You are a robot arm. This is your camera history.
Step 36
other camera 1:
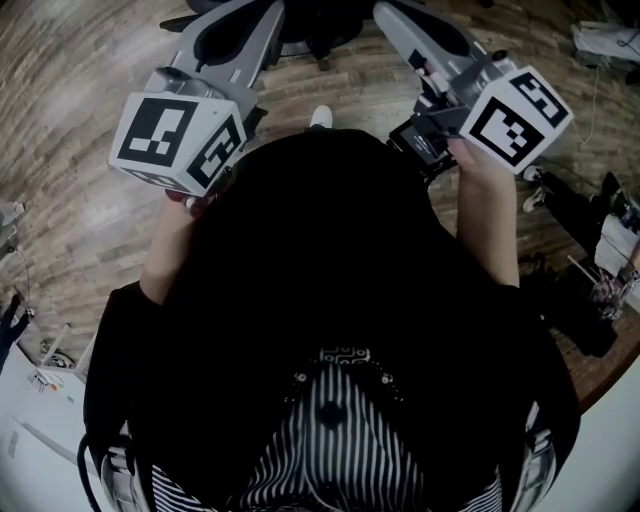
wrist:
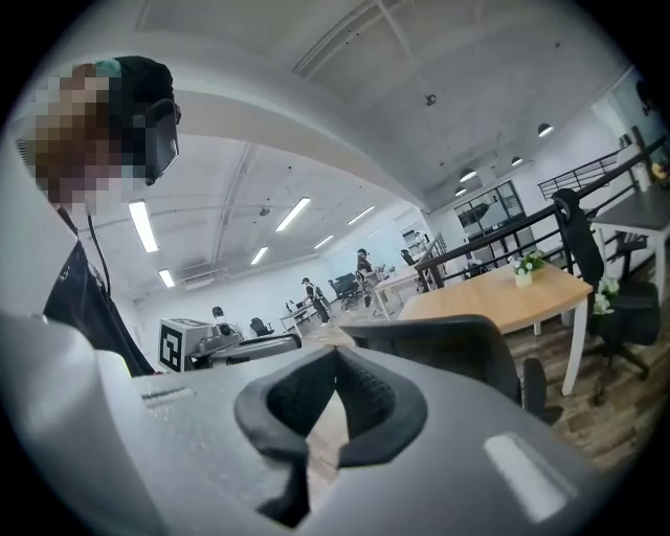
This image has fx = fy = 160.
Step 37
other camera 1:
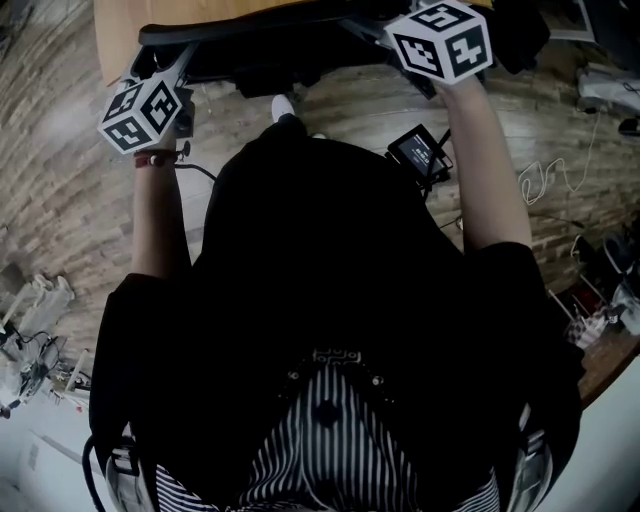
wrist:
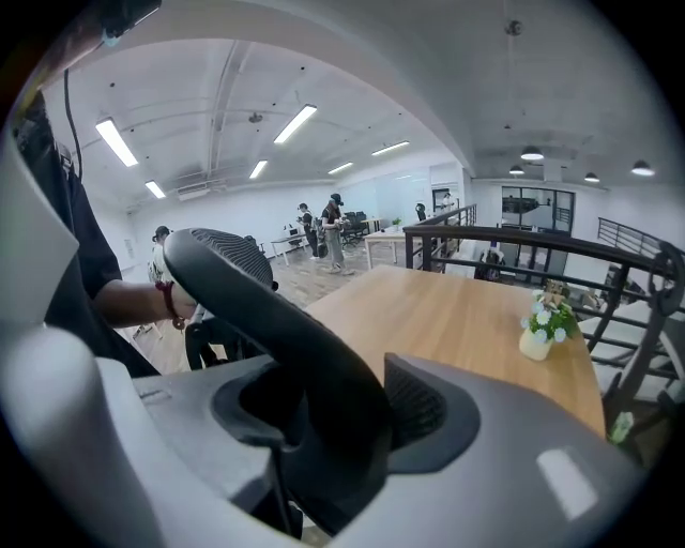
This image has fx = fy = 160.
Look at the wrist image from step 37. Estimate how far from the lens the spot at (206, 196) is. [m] 4.10 metres.
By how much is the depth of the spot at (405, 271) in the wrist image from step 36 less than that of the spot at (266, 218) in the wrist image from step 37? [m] 2.48 metres.
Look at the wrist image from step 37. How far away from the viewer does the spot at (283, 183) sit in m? 5.30 metres.
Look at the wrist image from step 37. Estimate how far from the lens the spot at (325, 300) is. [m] 0.87 metres.
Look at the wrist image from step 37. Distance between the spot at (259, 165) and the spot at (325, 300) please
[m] 4.35 metres.
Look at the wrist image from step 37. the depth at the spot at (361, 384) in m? 0.08 metres.
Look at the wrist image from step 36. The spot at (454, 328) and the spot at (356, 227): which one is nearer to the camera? The spot at (454, 328).
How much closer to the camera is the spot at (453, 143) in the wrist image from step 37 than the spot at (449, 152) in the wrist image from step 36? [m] 1.86 metres.
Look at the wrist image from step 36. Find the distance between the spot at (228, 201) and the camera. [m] 2.53 metres.
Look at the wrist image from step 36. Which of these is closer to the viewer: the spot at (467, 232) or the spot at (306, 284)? The spot at (306, 284).
